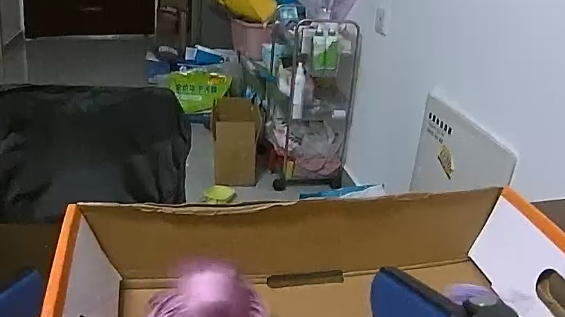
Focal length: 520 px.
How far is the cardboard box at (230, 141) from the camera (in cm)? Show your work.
True size ~ 16.9 cm
Endpoints: (214, 141), (256, 141)
Size in the image = 256 - 214 = 42 px
Depth = focal length * true size / size in the image = 520 * 16.9 / 42 = 209.2 cm
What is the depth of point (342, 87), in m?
1.952
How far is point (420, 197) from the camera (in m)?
0.358
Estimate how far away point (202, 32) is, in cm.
288.8
